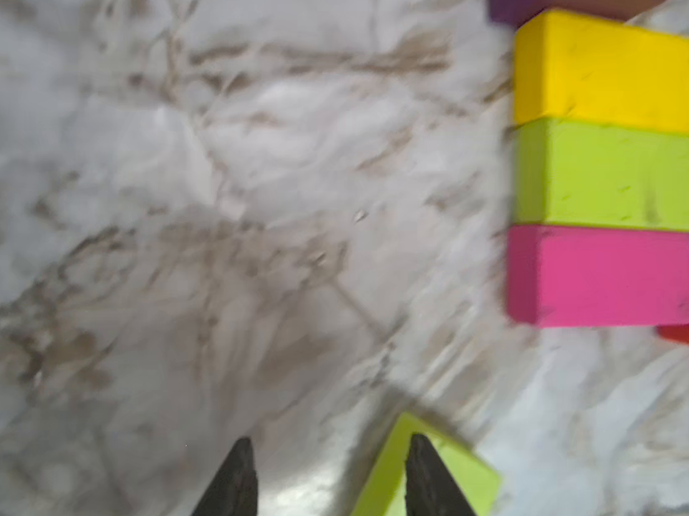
Taken left-right from the claw, the lime green block at [597, 176] is located 3.2 inches to the right.
I can touch the yellow block at [601, 71] with my fingertips by moving 3.3 inches to the right, 2.7 inches up and 2.8 inches forward.
On the wrist cam picture, the magenta block at [584, 277] is away from where the fingers aim, vertically, by 0.7 inches up.
Projected onto the approach axis, the distance from the fingertips to the lime green block at [597, 176] comes to 2.2 inches.
Relative to where the jaws point in the wrist view, the lime green block at [597, 176] is 1.6 inches up.
